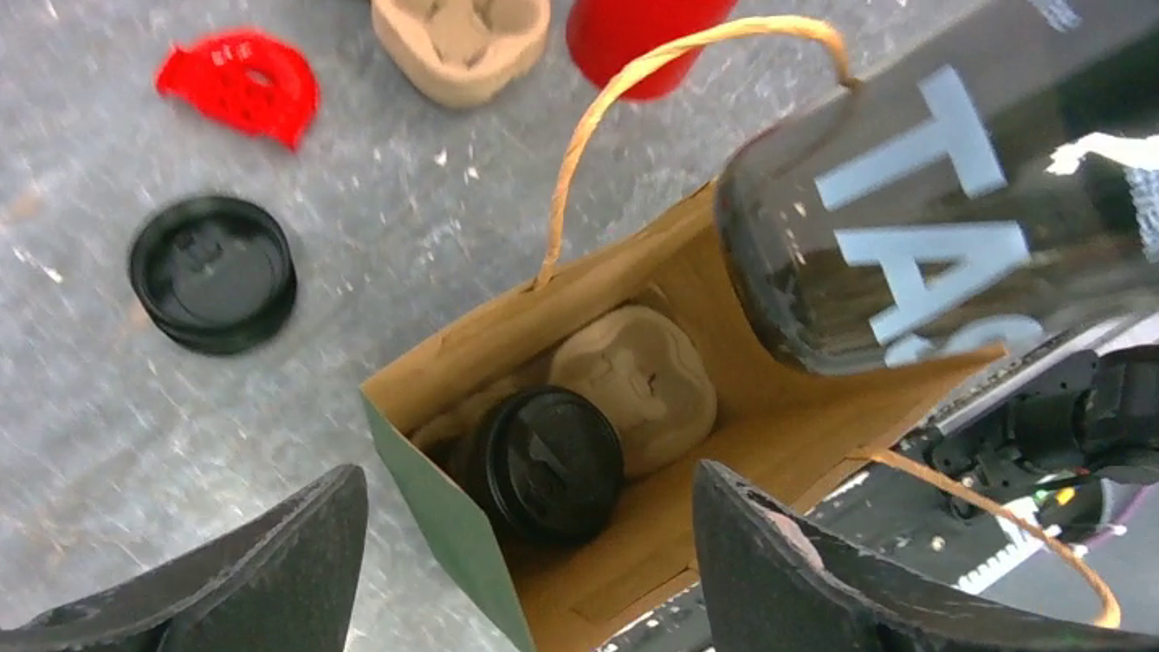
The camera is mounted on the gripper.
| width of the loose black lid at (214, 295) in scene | 9.2 cm |
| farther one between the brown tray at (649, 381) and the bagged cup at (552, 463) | the brown tray |
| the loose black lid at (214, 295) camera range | 42.7 cm |
